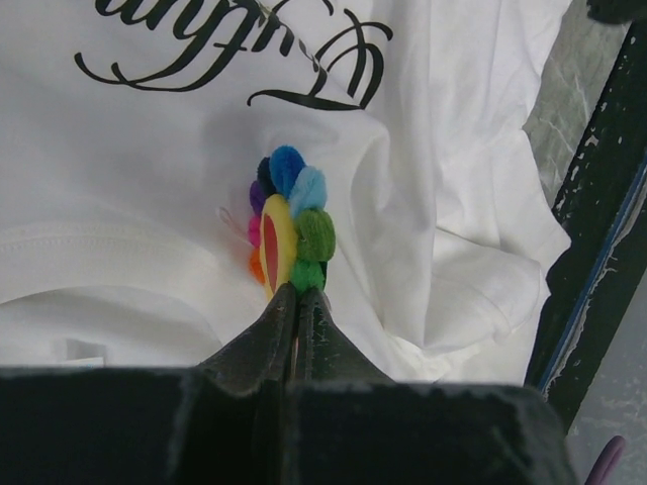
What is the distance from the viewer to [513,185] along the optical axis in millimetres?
250

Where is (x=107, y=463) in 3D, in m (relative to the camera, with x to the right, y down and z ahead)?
(-0.015, 0.015, 0.030)

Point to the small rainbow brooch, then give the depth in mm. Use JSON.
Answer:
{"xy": [288, 223], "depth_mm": 144}

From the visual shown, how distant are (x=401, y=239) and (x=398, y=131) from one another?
0.05 meters

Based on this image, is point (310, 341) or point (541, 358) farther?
point (541, 358)

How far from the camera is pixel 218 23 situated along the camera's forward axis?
0.489 feet

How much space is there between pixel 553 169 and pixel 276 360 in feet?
0.81

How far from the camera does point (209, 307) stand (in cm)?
20.1

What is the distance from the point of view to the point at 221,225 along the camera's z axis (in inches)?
7.51

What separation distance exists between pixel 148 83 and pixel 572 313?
0.31 m

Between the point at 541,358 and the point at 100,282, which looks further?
the point at 541,358

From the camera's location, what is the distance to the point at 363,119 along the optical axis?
7.28 inches

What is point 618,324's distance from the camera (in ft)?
1.11

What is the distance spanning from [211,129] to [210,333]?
0.09 meters

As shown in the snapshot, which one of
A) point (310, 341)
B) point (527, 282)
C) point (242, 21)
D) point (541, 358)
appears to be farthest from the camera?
point (541, 358)

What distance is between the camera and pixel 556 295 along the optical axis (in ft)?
0.99

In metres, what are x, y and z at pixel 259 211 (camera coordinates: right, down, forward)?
(-0.027, -0.013, 0.184)

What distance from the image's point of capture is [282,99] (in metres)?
0.17
